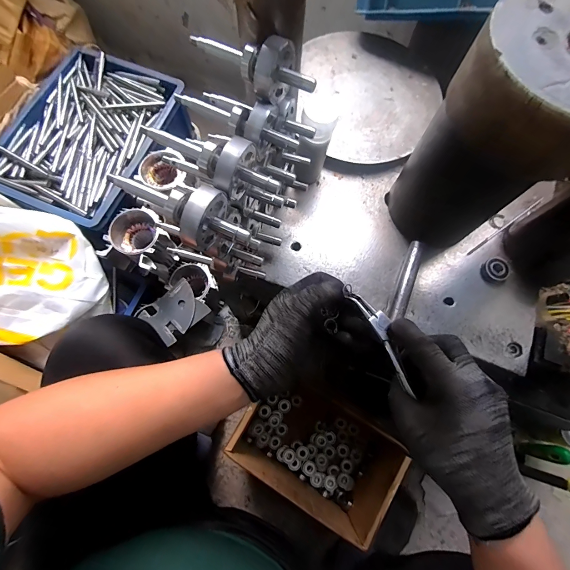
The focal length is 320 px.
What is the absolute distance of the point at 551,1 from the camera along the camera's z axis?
0.258 metres

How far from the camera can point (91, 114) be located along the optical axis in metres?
0.714

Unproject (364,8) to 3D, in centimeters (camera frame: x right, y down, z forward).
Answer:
(12.6, -43.9, 51.4)

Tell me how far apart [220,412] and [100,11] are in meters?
1.260

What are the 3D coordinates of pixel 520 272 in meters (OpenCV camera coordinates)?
(0.335, -0.018, 0.459)

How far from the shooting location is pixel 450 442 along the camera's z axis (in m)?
0.258

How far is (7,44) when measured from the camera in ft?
2.651

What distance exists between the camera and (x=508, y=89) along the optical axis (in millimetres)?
241

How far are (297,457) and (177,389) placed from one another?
1.790 ft

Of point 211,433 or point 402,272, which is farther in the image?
point 211,433

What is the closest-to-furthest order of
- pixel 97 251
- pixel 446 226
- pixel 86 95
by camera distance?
pixel 446 226
pixel 97 251
pixel 86 95

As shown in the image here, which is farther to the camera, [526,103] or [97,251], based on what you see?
[97,251]

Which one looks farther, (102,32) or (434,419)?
(102,32)

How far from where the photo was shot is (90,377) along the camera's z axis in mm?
327

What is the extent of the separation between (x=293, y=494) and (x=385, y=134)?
2.126 feet

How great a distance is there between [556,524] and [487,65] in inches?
41.68

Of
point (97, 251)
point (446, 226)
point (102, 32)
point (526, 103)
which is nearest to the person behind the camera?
point (526, 103)

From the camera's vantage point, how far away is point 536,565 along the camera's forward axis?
23.3 cm

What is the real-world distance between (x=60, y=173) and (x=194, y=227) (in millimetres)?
612

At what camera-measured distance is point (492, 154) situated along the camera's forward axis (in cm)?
29.8

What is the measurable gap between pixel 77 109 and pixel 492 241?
2.874 ft

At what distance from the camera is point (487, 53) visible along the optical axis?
248mm

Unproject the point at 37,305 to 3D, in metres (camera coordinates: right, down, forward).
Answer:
(-0.469, 0.039, 0.611)
